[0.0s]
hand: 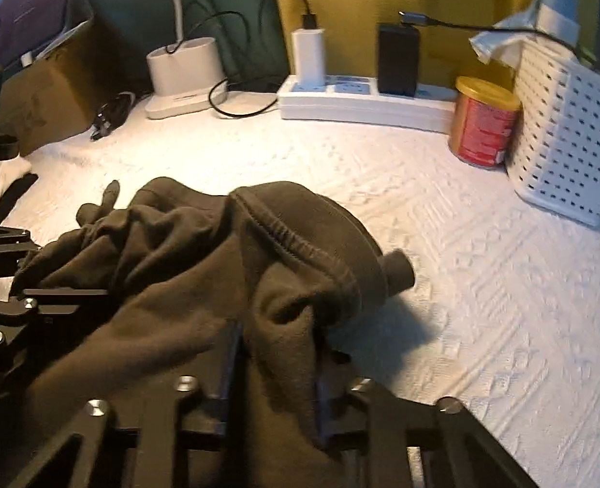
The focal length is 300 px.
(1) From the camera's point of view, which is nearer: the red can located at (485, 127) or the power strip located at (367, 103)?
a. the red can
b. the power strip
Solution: a
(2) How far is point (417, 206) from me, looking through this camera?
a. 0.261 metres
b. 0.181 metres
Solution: b
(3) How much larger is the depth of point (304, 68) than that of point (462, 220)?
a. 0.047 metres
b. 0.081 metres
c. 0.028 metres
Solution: b
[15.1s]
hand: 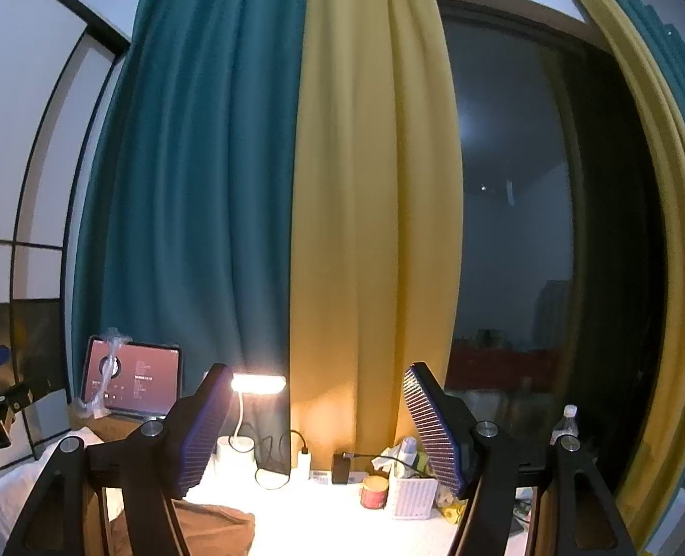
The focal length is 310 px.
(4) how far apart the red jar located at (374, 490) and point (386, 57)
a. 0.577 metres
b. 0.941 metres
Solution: b
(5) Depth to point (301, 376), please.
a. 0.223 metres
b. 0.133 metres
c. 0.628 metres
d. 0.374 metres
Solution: c
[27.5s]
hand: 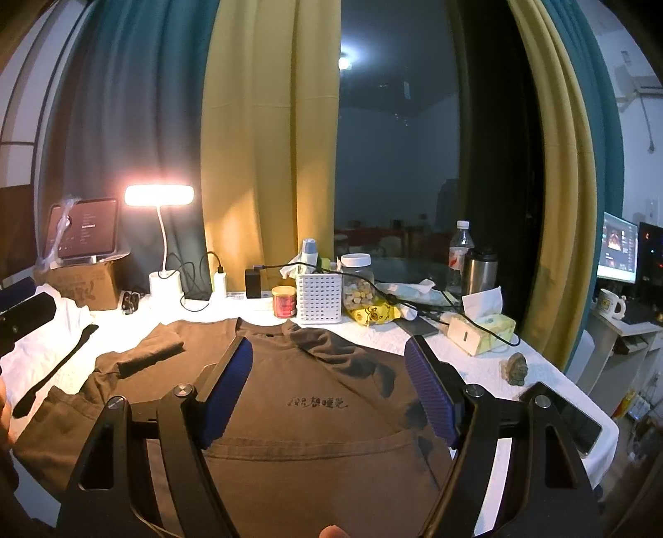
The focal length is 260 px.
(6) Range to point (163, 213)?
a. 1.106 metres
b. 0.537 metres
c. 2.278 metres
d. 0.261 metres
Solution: b
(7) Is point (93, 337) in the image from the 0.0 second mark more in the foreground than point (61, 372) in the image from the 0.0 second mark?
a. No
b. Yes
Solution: a
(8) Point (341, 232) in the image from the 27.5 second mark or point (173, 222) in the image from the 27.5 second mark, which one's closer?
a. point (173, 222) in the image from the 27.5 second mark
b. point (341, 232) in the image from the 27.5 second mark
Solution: a
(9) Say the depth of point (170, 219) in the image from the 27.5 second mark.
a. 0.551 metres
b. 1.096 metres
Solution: a
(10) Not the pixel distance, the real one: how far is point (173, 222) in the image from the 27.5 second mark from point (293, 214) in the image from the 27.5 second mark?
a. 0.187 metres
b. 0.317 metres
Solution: b
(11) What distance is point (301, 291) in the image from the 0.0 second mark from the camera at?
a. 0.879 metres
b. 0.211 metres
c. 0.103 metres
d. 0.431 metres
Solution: c
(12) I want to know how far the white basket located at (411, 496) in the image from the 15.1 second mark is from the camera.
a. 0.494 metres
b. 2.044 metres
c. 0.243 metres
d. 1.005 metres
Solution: a
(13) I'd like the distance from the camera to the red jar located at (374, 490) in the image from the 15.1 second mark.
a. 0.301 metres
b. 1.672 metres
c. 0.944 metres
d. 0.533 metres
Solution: d
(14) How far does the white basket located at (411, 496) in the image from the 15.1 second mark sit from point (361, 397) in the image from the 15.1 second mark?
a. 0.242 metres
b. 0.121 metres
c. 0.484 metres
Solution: a
